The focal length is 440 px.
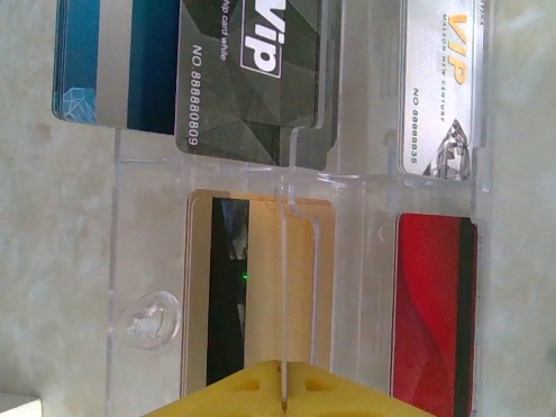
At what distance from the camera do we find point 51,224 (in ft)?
0.915

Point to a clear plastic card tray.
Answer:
(126,283)

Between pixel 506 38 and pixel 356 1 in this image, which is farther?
pixel 356 1

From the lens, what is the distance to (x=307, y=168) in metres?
0.140

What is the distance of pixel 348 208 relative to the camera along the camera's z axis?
0.200 m

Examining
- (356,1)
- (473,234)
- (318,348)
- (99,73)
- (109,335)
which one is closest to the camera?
(99,73)

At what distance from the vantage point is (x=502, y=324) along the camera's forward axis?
0.172 meters

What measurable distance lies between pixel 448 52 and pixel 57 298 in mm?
256

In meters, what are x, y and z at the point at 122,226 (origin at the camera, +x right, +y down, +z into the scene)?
(-0.090, 0.010, 0.255)

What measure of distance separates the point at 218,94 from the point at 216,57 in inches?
0.40

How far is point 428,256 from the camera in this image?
0.491 feet

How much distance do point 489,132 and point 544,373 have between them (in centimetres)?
9.6

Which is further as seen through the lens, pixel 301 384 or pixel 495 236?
pixel 495 236

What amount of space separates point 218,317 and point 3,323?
24.2 cm

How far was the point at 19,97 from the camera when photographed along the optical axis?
0.975 feet

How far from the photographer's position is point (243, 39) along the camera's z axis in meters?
0.129

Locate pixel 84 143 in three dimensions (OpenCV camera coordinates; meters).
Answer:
(-0.118, -0.040, 0.270)

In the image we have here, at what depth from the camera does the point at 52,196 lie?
280 millimetres
